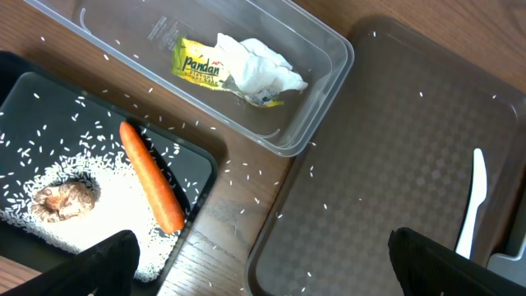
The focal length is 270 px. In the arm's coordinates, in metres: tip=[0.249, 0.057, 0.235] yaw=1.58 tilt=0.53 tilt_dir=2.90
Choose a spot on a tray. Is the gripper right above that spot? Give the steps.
Tray: at (422, 109)
Spot straight below the gripper: (236, 185)
Gap right in the picture: about 0.257 m
Gap up in the picture: about 0.106 m
Picture right, in the arm's axes = (cos(yaw), sin(yaw)) = (cos(1.58), sin(1.58)) = (-0.009, 1.000)
Picture up, in the arm's axes = (-sin(yaw), cos(yaw)) = (-1.000, -0.009)
Move = gap right * picture right + gap up * picture up = 0.257 * (-0.009, 1.000) + 0.106 * (-1.000, -0.009) = (-0.108, 0.256) m
New position = tip + move = (0.249, 0.057) + (-0.108, 0.256) = (0.141, 0.313) m
Distance to move = sqrt((-0.108)^2 + 0.256^2) = 0.278 m
Lined up (within 0.02 m)? 0.278 >= 0.02, so no
